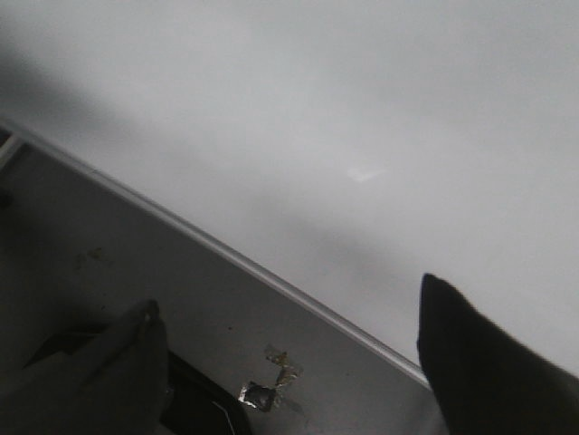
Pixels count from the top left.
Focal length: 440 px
(1) the depth at pixel (277, 137) (inches)? No need to be exact. Number only.
Solution: 13
(2) Is the separation between pixel (310, 371) and the camera under 18 inches? (Y/N)
Solution: N.
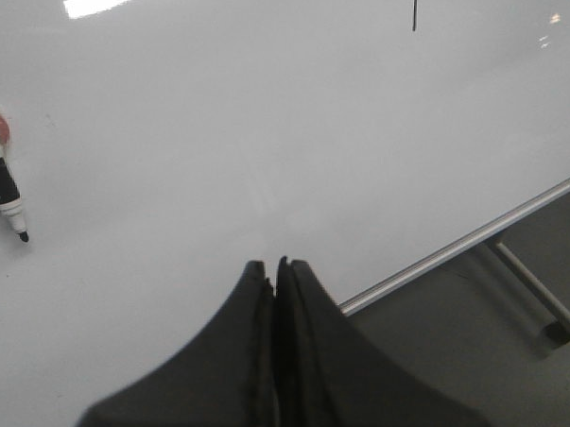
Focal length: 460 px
(3) the depth at pixel (293, 388) (inches)? No need to be exact. Number only.
Solution: 4
(4) Is the separation between pixel (466, 76) and the camera under 42 inches? (Y/N)
Solution: Y.
